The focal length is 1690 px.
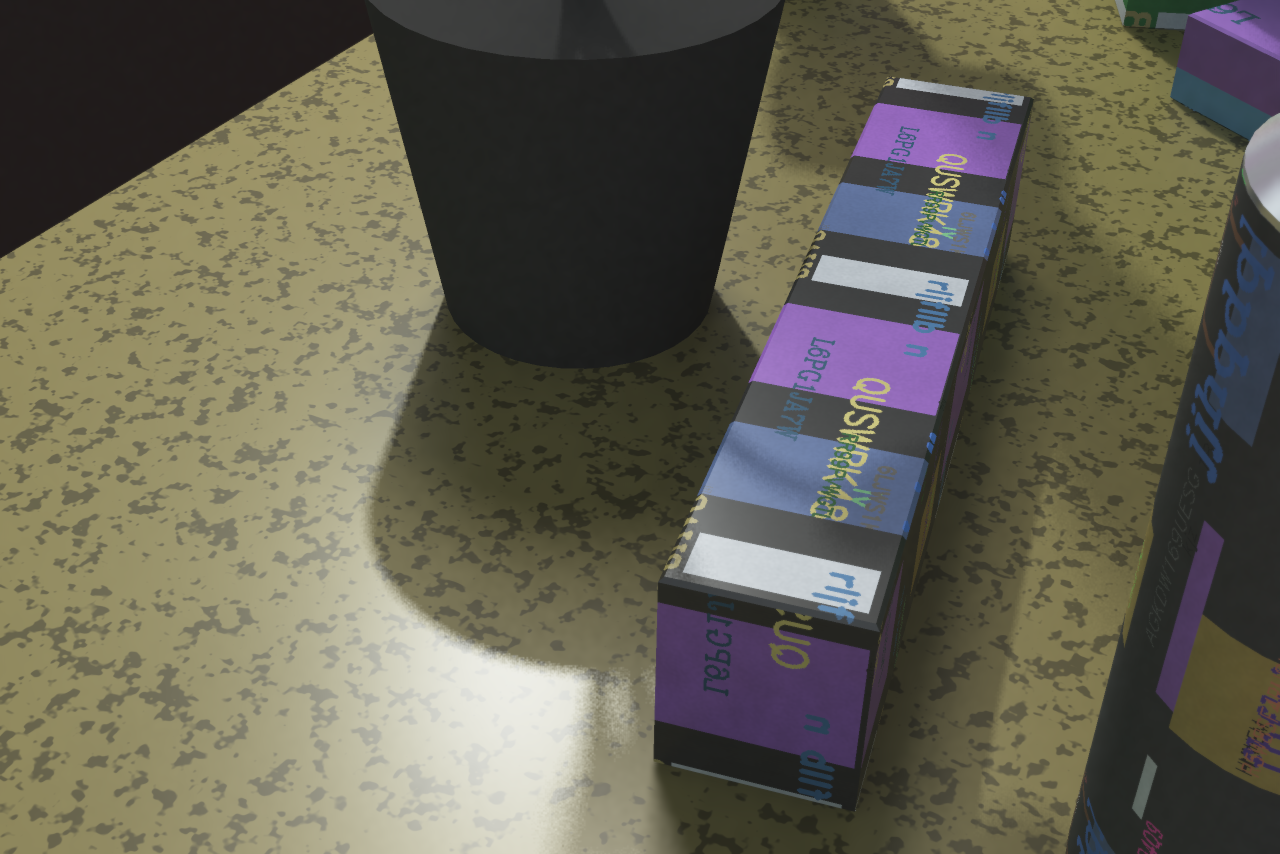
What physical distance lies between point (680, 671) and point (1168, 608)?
0.09 meters

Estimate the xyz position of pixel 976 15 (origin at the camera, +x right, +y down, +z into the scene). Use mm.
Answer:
(109, -133, 545)

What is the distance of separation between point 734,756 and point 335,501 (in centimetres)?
10.8

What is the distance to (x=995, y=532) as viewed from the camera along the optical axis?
343 millimetres

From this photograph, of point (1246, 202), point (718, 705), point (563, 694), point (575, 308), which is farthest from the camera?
point (575, 308)

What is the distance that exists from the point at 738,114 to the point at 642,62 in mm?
35

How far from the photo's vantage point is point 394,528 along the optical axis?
341 millimetres

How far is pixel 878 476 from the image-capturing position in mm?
287

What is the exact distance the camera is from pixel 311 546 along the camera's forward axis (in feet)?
1.10

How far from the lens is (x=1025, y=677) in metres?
0.31

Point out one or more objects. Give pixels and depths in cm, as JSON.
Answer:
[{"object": "box", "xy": [840, 457], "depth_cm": 29.1}]

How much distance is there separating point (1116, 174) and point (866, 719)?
24.3 centimetres

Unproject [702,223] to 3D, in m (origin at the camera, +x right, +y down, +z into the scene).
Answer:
(0.014, -0.045, 0.371)

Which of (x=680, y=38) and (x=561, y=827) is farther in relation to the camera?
(x=680, y=38)

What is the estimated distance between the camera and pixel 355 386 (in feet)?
1.25

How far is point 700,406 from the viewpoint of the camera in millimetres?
375

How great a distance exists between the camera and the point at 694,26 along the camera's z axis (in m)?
0.34

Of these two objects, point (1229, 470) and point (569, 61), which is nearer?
point (1229, 470)
